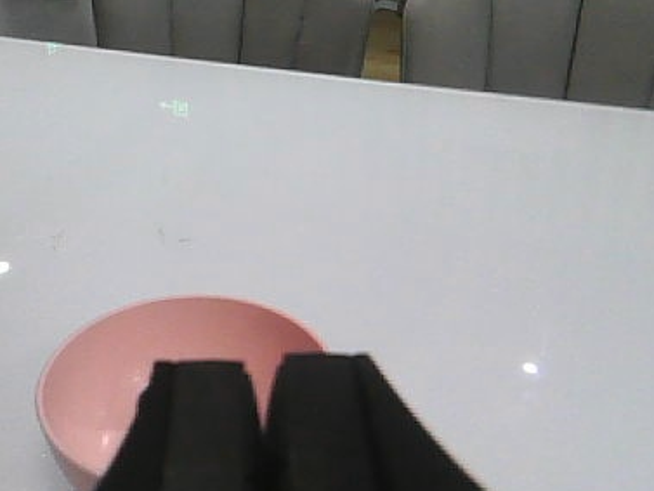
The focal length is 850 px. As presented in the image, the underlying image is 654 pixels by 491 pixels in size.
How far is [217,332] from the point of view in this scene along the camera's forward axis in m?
0.452

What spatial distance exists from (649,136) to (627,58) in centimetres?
48.0

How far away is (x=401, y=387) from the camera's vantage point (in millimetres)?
485

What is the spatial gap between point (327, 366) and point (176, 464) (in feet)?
0.089

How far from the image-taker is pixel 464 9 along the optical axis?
125.4cm

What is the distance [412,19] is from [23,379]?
2.974ft

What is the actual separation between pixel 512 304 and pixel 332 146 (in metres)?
0.271

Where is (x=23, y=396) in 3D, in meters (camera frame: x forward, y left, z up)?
(0.458, 0.165, -0.082)

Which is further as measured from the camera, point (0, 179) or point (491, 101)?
point (491, 101)

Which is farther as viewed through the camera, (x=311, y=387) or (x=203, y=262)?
(x=203, y=262)

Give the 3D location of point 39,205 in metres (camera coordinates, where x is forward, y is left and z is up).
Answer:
(0.650, 0.225, 0.031)

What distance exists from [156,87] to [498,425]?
571mm

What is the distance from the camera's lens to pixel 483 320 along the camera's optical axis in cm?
55.0

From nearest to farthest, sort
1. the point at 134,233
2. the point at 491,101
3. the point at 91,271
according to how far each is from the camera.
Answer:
the point at 91,271, the point at 134,233, the point at 491,101

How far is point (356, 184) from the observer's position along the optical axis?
0.709 m

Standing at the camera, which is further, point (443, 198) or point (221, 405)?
point (443, 198)

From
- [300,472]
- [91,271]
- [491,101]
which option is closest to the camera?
[300,472]

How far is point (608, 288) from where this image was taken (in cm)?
59.0

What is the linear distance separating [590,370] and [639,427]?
4.7 cm

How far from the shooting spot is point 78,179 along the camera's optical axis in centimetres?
69.4

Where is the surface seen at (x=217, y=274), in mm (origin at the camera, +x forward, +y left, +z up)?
(578, 74, -20)

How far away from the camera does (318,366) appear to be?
4.22 inches

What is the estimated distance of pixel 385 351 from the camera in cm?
51.5
